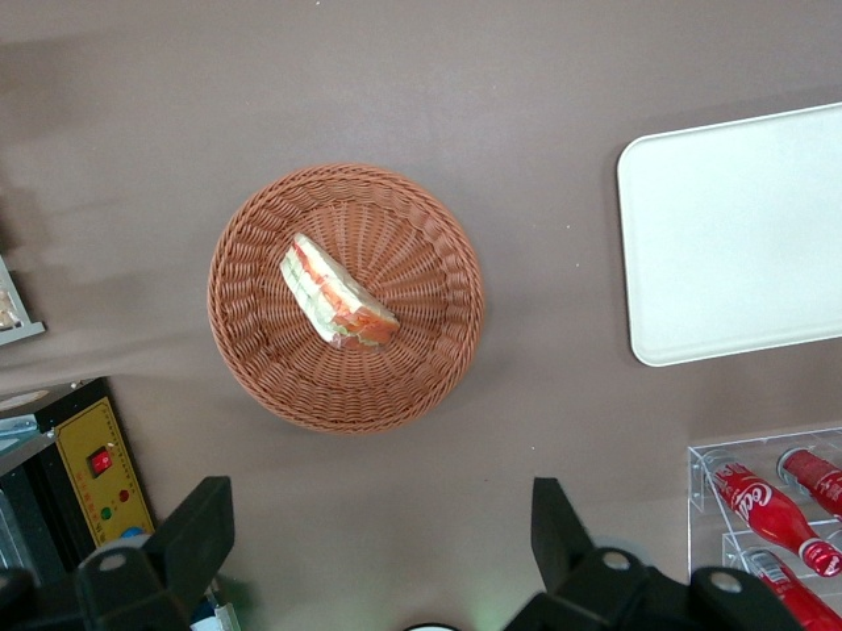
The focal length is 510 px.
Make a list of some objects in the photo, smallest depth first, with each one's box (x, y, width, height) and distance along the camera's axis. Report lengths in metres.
wrapped sandwich: [280, 233, 119, 118], 0.475 m
red coca-cola bottle: [742, 548, 100, 83], 0.521 m
red coca-cola bottle: [703, 450, 139, 127], 0.533 m
brown wicker basket: [208, 164, 276, 270], 0.568 m
white tray: [618, 104, 224, 261], 0.580 m
red coca-cola bottle: [778, 448, 64, 73], 0.618 m
clear plastic organizer: [688, 429, 154, 185], 0.669 m

